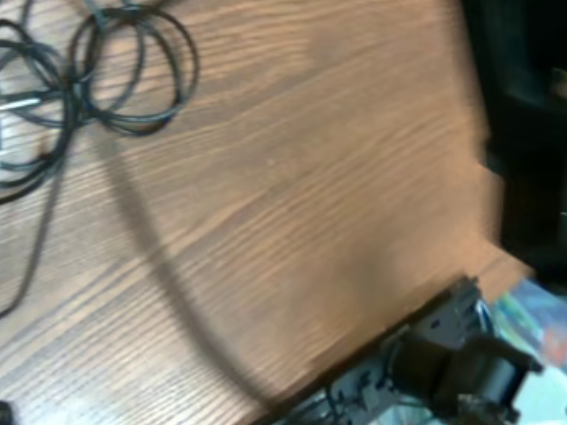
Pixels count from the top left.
<question>How far apart, point to point, are the spot at <183, 262> and the spot at <304, 159> (centimeters)?</question>
<answer>15.9 centimeters.</answer>
<question>Which one is deeper in the image, the spot at <329, 20> or the spot at <183, 262>?</question>
<answer>The spot at <329, 20>.</answer>
<question>Give me the range from the camera to the spot at <275, 133>. (in centimeters)</question>
<answer>50.5 centimeters.</answer>
<question>Quick sanity check: the spot at <343, 340> more than 40 centimeters out from the camera?</question>
<answer>Yes.</answer>
<question>Estimate depth: the spot at <205, 187>. (in centimeters)</question>
<answer>46.6 centimeters.</answer>
